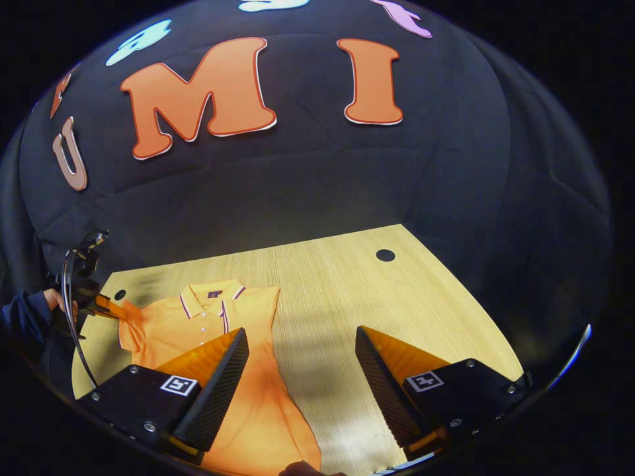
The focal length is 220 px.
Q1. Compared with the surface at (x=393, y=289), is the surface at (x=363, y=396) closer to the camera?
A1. yep

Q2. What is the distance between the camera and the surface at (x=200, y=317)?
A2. 38.3 cm

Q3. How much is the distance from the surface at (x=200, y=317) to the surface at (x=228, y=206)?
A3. 31.5 cm

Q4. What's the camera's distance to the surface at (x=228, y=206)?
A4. 50.0 cm

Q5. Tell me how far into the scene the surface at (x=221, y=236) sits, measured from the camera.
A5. 55.5 cm

